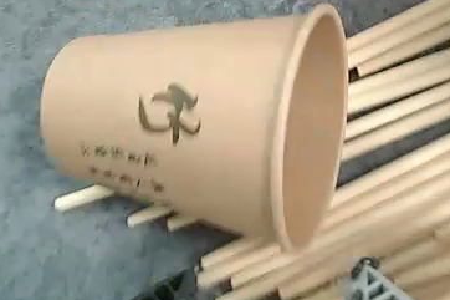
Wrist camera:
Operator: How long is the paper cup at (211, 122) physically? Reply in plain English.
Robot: Roughly 0.104 m.
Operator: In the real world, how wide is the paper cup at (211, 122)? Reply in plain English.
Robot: My estimate is 0.061 m.
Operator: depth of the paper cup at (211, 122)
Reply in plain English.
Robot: The paper cup at (211, 122) sits about 0.154 m away.
